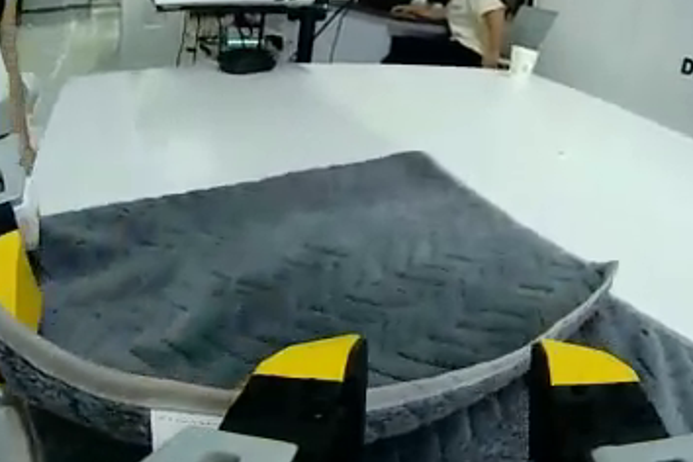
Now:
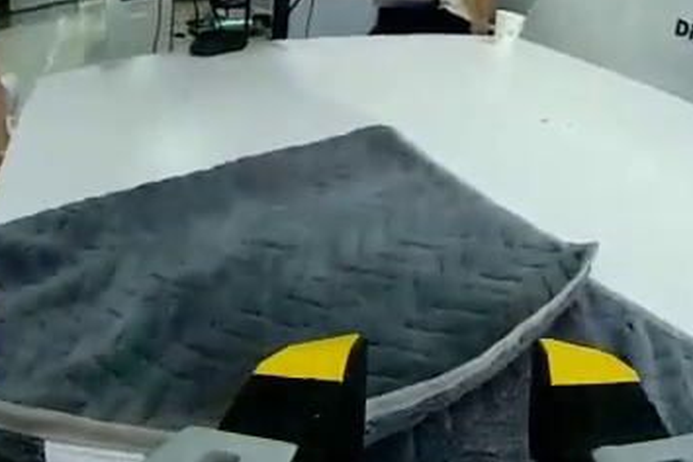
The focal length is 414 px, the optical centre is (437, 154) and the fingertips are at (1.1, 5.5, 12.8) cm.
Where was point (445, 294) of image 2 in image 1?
[488, 300]
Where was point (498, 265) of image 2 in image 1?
[532, 277]
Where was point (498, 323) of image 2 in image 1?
[535, 326]
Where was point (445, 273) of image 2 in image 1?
[487, 282]
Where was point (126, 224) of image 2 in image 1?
[182, 224]
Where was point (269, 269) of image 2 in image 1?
[329, 272]
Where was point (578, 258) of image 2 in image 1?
[600, 275]
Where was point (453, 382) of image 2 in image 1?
[476, 378]
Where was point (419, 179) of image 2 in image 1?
[456, 201]
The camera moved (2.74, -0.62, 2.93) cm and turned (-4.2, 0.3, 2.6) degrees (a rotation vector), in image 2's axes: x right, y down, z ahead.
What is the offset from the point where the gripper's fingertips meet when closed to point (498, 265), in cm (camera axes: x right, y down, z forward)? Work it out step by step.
Match in image 1: (532, 277)
Lens distortion: too large to triangulate
Estimated depth ≈ 22.8 cm
Right of the camera ≈ 3.5 cm
Down from the camera ≈ 6.3 cm
From the fingertips = (right, down, depth) - fingertips = (3.5, 6.3, 22.8) - (1.1, 5.5, 12.8) = (2.4, 0.8, 10.0) cm
Between the fingers? no
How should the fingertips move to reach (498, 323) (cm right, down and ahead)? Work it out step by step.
Match in image 1: (535, 326)
Lens distortion: too large to triangulate
Estimated depth ≈ 18.8 cm
Right of the camera ≈ 3.0 cm
Down from the camera ≈ 8.3 cm
From the fingertips = (right, down, depth) - fingertips = (3.0, 8.3, 18.8) - (1.1, 5.5, 12.8) = (1.9, 2.8, 6.0) cm
Between the fingers? no
